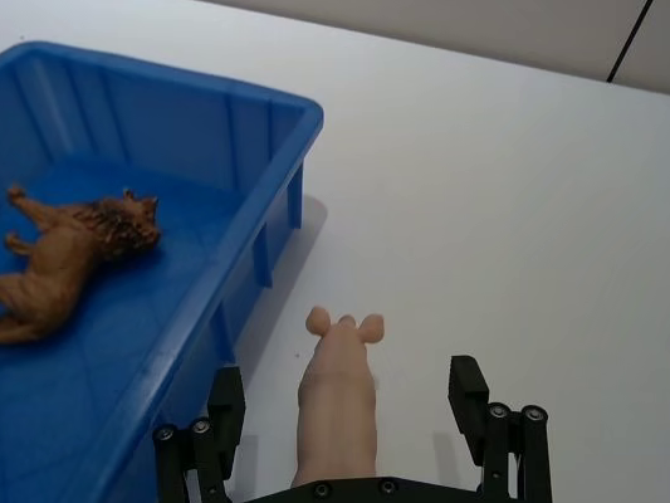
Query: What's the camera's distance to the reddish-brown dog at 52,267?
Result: 22.5 cm.
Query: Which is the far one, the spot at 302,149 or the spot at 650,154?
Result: The spot at 650,154.
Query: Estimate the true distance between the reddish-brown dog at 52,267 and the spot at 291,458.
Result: 13.8 cm.
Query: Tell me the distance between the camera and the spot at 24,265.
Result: 25.1 cm.
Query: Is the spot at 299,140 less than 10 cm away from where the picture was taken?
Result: No.
